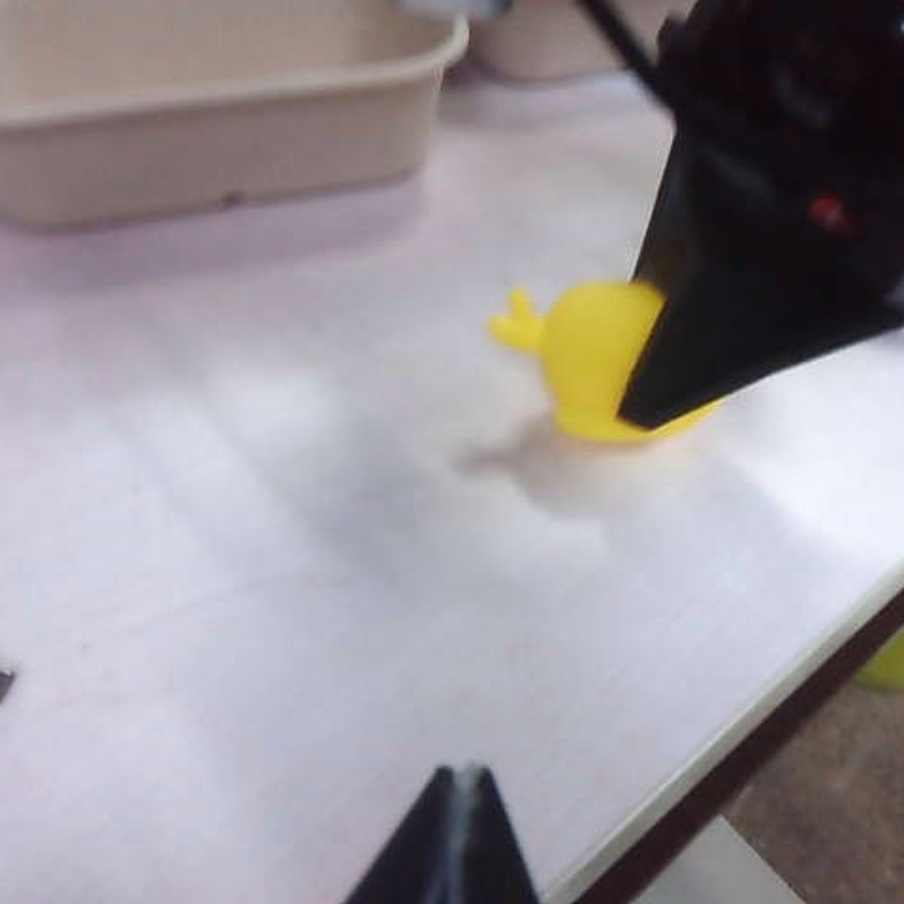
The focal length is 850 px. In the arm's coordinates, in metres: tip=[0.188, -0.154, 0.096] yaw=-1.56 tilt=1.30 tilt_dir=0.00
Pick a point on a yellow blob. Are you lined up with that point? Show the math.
Yellow blob: at (592, 338)
Where the gripper would land, going straight down: below the image
Gap right in the image ≈ 0.019 m
Gap up in the image ≈ 0.132 m
Image right, in the arm's axes = (cos(yaw), sin(yaw)) = (cos(-1.56), sin(-1.56)) = (0.011, -1.000)
Image up, in the arm's axes = (-sin(yaw), cos(yaw)) = (1.000, 0.011)
Move = gap right × image right + gap up × image up = 0.019 × (0.011, -1.000) + 0.132 × (1.000, 0.011) = (0.132, -0.018) m
New position = tip + move = (0.188, -0.154) + (0.132, -0.018) = (0.320, -0.172) m
Length of the move = √(0.132² + (-0.018)²) = 0.133 m
Lined up (within 0.02 m)? 0.133 ≥ 0.02, so no
